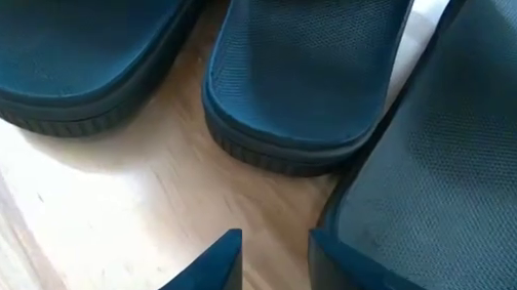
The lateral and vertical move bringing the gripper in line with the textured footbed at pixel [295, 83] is 0.3 in to the right and 1.8 in up.
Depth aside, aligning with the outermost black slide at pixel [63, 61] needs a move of 3.4 in to the left and 2.2 in up.
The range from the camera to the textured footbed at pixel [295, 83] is 5.4 in.
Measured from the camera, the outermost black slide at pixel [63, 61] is 5.4 in away.
